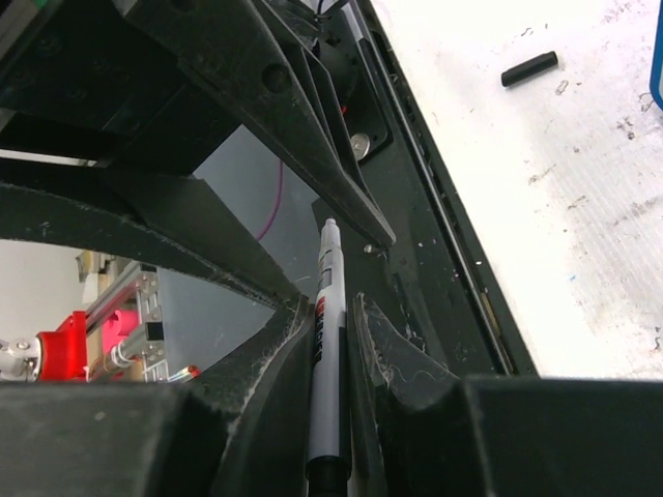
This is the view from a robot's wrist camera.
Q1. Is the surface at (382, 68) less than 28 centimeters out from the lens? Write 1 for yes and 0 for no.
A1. 0

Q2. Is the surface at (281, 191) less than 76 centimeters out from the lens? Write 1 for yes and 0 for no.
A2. 1

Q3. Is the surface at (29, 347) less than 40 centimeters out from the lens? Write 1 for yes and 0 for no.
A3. 0

